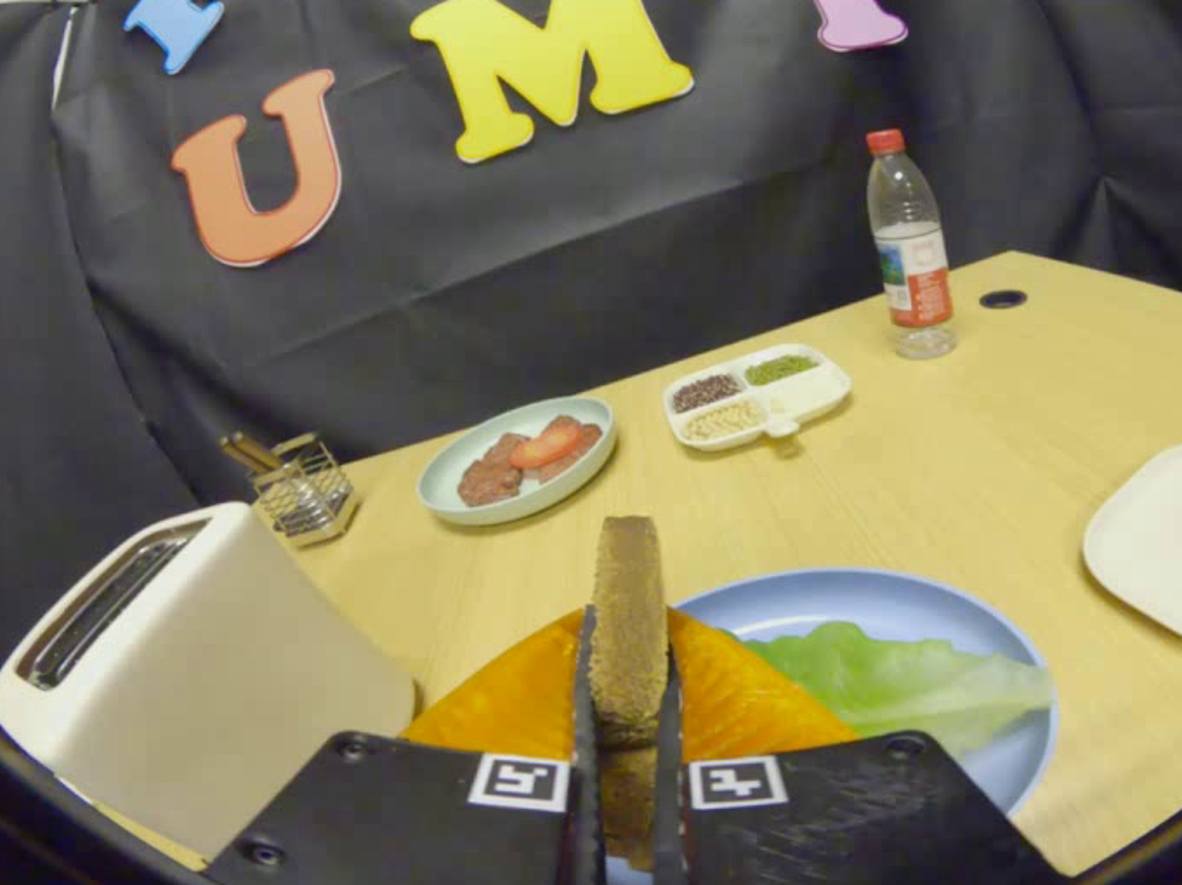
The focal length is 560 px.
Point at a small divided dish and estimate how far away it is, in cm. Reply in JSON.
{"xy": [766, 406], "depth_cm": 46.1}
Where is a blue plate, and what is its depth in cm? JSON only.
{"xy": [774, 606], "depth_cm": 23.0}
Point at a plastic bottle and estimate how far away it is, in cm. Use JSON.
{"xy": [898, 193], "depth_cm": 42.7}
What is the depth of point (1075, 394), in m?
0.328
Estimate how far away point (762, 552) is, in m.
0.309
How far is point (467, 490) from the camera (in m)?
0.479
